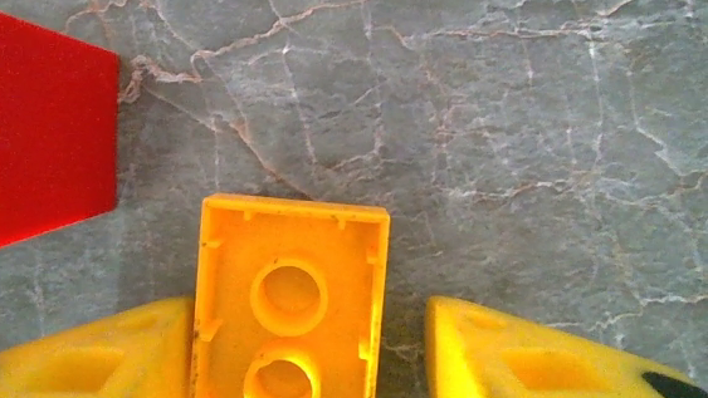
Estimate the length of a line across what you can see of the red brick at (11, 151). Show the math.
Actual size ≈ 3.1 cm
Edge pixels: (11, 16), (11, 242)
Size in pixels = 242 − 16 = 226 px
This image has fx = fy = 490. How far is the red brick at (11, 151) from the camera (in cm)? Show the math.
Distance from the camera = focal length × actual size ÷ size in pixels = 490 × 3.1 ÷ 226 = 6.7 cm
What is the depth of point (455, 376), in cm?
7.7
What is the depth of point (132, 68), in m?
0.098
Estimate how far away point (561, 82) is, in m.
0.092
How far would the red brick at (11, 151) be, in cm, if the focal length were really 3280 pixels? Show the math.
Distance from the camera = focal length × actual size ÷ size in pixels = 3280 × 3.1 ÷ 226 = 45.0 cm
